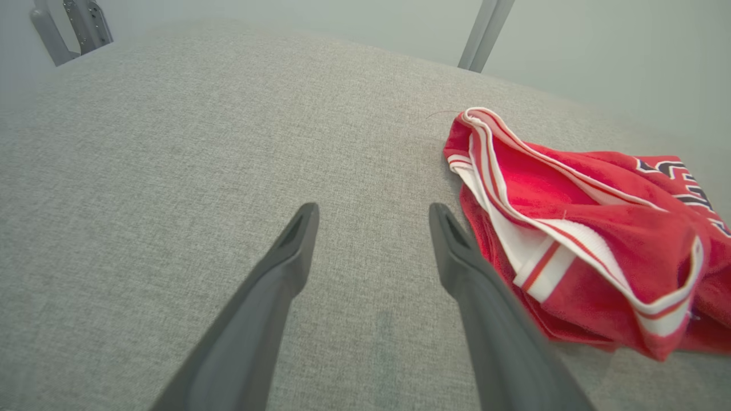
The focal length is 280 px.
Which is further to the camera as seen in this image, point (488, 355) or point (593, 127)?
point (593, 127)

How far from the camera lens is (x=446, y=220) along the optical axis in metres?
0.093

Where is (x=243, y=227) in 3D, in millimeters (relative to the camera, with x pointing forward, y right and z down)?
(160, -72, 19)

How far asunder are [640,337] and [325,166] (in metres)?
0.191

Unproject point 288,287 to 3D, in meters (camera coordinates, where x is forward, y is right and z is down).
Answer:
(0.078, -0.022, 0.026)

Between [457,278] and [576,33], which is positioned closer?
[457,278]

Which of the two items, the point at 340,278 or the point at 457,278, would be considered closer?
the point at 457,278

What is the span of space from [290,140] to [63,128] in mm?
161

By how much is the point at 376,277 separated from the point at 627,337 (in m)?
0.118

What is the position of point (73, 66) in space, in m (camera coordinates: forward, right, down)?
(0.242, -0.275, -0.119)

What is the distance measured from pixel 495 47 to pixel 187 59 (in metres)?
0.692

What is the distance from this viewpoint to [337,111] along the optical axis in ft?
0.811

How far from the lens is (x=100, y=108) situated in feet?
0.674

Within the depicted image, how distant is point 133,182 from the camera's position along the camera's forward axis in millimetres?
167

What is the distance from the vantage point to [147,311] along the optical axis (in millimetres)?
128

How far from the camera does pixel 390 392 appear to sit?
0.419 ft

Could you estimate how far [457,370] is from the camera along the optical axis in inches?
5.35

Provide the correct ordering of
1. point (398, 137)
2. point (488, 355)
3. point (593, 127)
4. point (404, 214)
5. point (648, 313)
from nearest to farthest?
point (488, 355), point (648, 313), point (404, 214), point (398, 137), point (593, 127)

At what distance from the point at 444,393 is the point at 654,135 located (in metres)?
0.464

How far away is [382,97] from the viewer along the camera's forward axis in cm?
27.9

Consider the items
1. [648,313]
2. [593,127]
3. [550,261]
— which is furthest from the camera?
[593,127]

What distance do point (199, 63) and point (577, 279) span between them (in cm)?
35.3

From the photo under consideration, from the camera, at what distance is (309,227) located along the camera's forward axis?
0.092 metres
